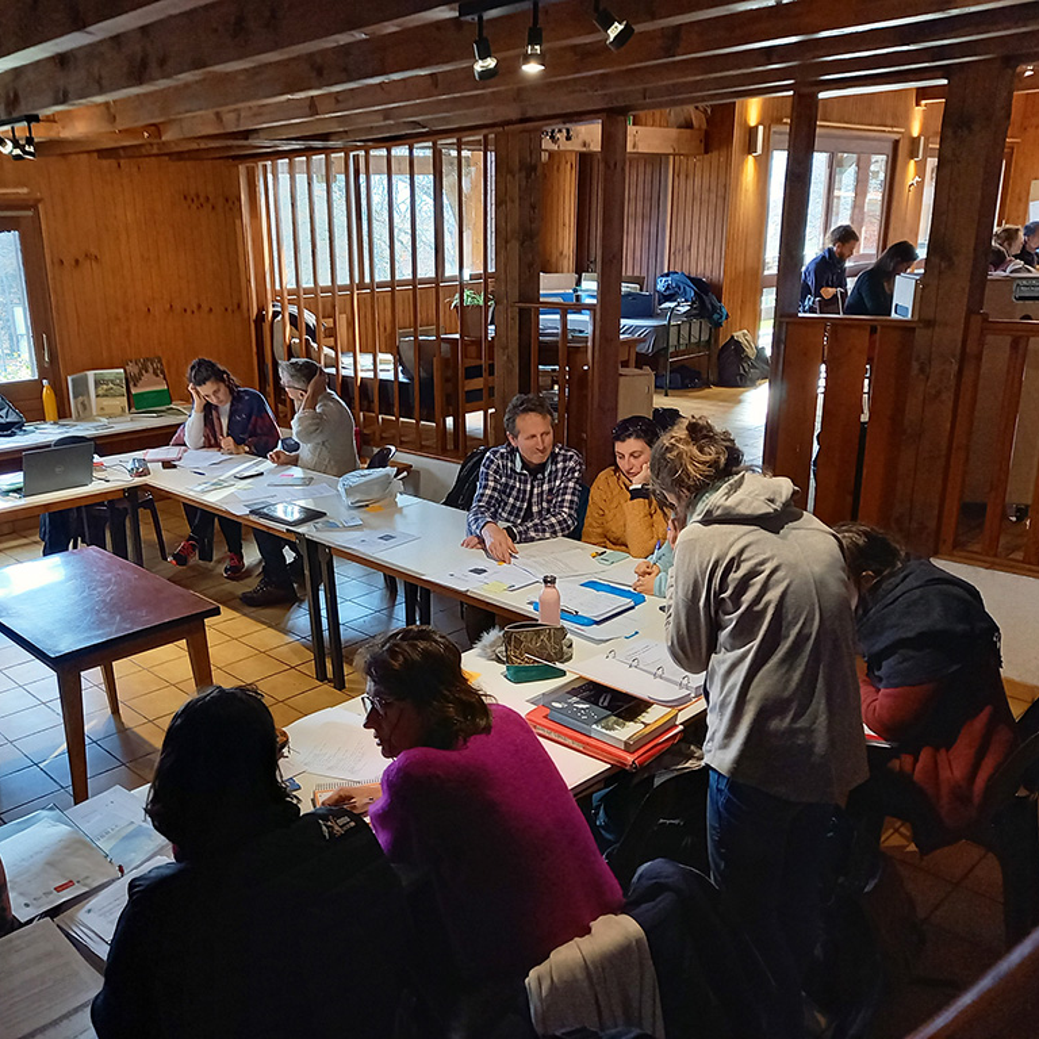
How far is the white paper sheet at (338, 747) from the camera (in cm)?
244.9
